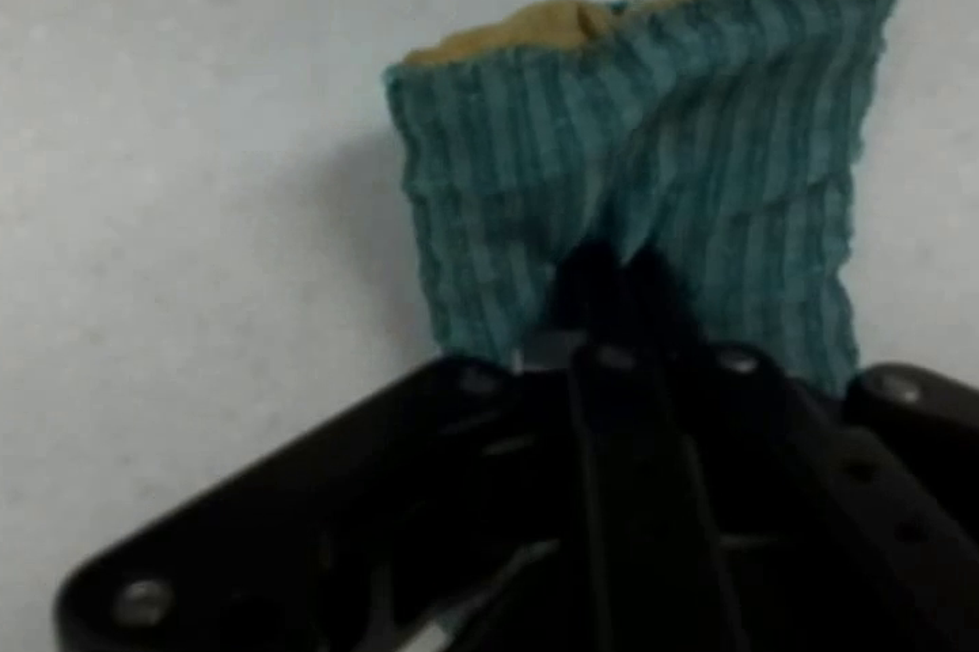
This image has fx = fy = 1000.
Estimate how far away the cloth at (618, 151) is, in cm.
16.0
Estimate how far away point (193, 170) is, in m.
0.17
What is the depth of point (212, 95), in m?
0.17
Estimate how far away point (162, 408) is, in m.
0.17
